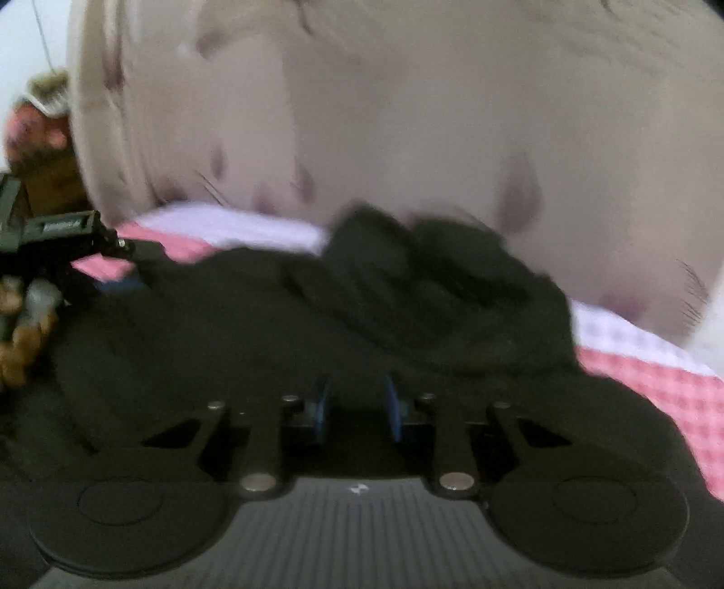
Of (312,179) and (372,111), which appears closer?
(372,111)

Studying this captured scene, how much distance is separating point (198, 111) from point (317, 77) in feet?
1.018

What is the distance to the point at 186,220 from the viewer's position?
1.713 ft

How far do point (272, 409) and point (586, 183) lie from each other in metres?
0.283

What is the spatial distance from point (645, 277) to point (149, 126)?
2.690 feet

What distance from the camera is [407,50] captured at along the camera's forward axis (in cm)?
25.0

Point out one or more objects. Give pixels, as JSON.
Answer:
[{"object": "garment", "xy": [362, 295]}, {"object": "wooden cabinet", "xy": [40, 172]}]

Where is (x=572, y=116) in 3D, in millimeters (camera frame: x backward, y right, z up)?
(-196, 171, 146)

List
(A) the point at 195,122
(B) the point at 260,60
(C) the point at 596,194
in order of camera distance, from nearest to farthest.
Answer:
1. (C) the point at 596,194
2. (B) the point at 260,60
3. (A) the point at 195,122

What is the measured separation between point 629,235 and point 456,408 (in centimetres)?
26.2

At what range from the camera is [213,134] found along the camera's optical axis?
510 mm

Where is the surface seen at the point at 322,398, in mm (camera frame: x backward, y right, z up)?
(-100, -10, -30)

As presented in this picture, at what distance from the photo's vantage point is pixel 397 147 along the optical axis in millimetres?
324

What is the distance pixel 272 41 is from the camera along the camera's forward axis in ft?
1.132

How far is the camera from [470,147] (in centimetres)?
28.0

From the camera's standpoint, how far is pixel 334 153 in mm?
372

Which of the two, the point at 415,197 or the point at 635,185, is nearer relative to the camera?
the point at 635,185

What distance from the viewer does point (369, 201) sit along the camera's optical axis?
38.5 cm
